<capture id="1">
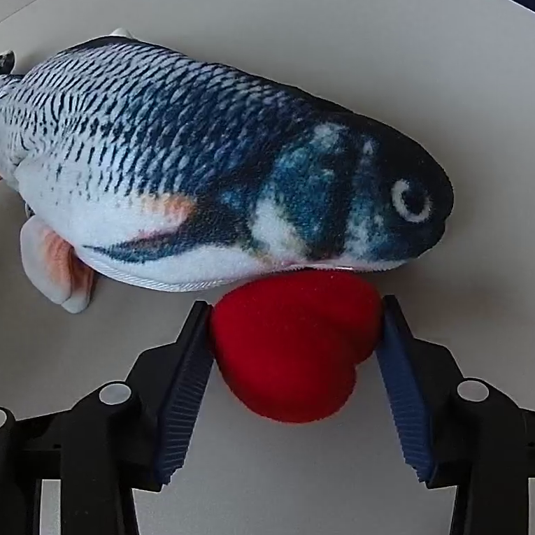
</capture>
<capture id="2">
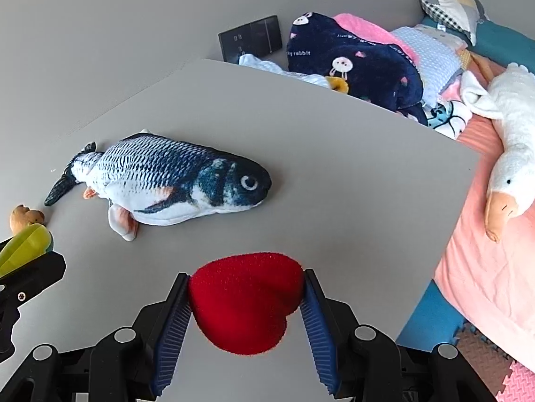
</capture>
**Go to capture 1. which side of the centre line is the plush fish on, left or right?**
Left.

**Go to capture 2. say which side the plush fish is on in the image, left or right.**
Left.

